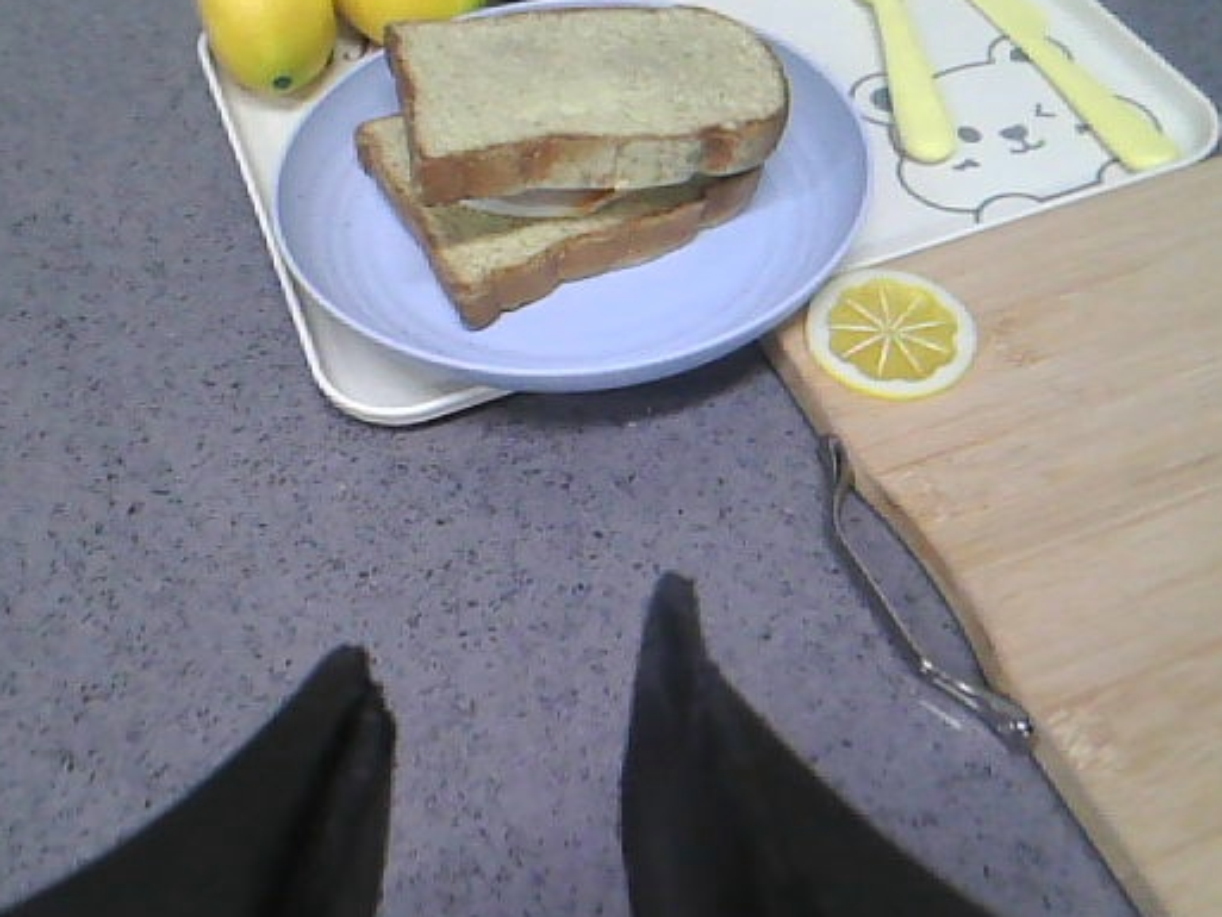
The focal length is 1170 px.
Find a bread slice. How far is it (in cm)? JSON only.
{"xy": [582, 94], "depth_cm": 41.4}
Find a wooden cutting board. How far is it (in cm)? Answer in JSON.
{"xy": [1089, 491], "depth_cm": 36.9}
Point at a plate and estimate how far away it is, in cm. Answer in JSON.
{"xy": [651, 320], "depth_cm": 42.6}
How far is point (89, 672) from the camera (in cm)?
37.0
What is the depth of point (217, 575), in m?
0.39
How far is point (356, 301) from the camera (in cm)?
43.3
